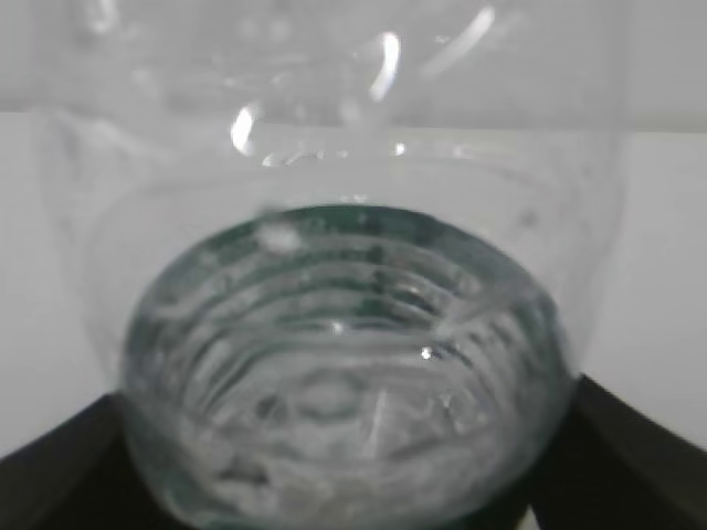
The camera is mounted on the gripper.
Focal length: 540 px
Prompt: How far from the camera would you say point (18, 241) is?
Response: 22 centimeters

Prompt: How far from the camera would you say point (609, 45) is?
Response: 30 centimeters

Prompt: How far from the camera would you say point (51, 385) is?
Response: 16 centimeters

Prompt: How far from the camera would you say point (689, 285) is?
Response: 19 centimeters

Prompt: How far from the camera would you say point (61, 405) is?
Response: 16 centimeters

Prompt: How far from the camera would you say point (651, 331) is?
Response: 17 centimeters

